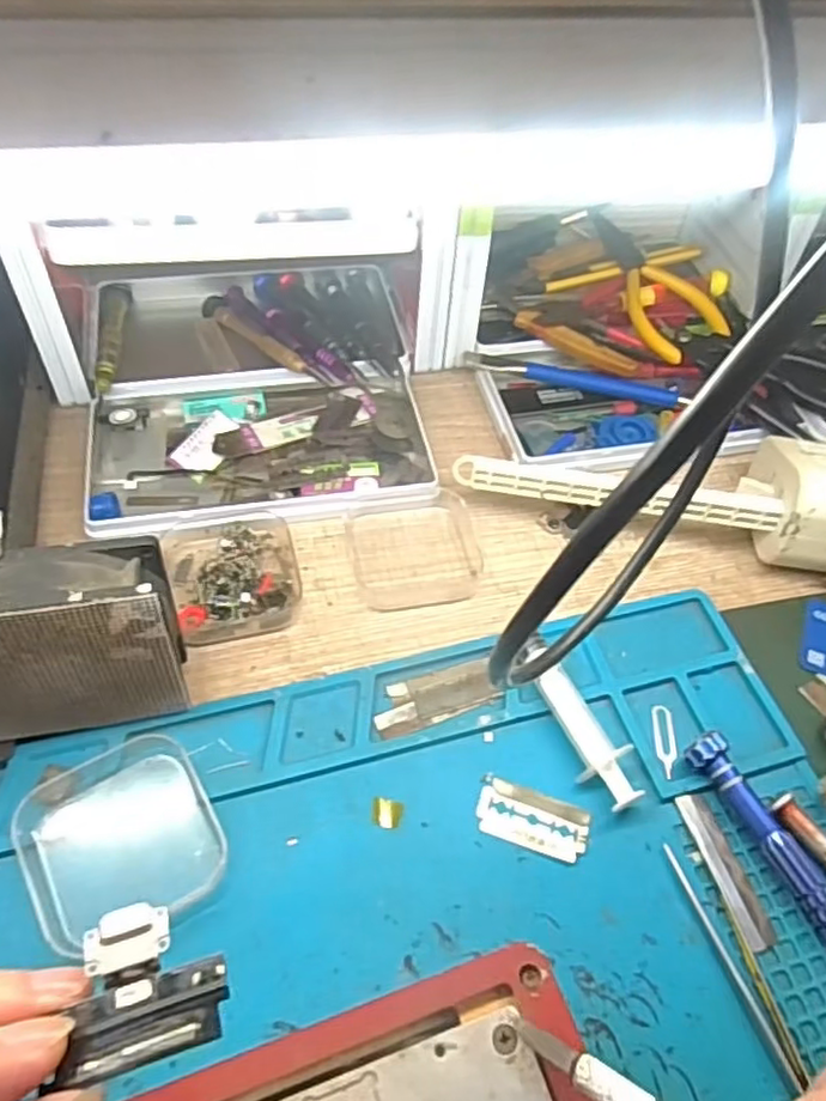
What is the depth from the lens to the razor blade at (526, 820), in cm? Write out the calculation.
Edges: (477, 801), (588, 842)
Physical size across the view ≈ 4.6 cm
Size in the image = √((588 − 477)² + (842 − 801)²) = 118 px
Focal length ≈ 750 px
Depth = focal length × physical size ÷ size in the image = 750 × 4.6 ÷ 118 = 29.2 cm
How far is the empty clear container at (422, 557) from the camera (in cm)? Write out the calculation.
Edges: (349, 557), (476, 538)
Physical size across the view ≈ 6.4 cm
Size in the image = √((476 − 349)² + (557 − 538)²) = 128 px
Depth = focal length × physical size ÷ size in the image = 750 × 6.4 ÷ 128 = 37.5 cm
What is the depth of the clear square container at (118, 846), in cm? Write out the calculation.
Edges: (25, 887), (213, 805)
Physical size across the view ≈ 7.5 cm
Size in the image = √((213 − 25)² + (887 − 805)²) = 205 px
Depth = focal length × physical size ÷ size in the image = 750 × 7.5 ÷ 205 = 27.4 cm
